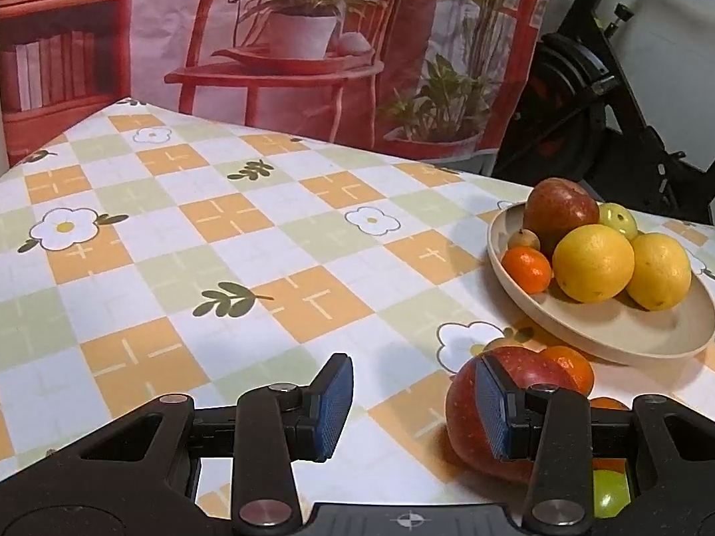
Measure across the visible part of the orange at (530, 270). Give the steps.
Physical size: about 3.8 cm
Edges: (509, 249), (547, 287)
Apparent size = sqrt((547 - 509)^2 + (287 - 249)^2) = 54 px
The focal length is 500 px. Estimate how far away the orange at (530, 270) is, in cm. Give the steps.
Distance from the camera = focal length * physical size / apparent size = 500 * 3.8 / 54 = 35.2 cm
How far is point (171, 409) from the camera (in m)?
0.088
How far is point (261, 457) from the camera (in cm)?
7.5
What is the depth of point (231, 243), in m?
0.329
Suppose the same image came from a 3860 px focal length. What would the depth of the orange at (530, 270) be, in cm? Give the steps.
Distance from the camera = focal length * physical size / apparent size = 3860 * 3.8 / 54 = 271.6 cm
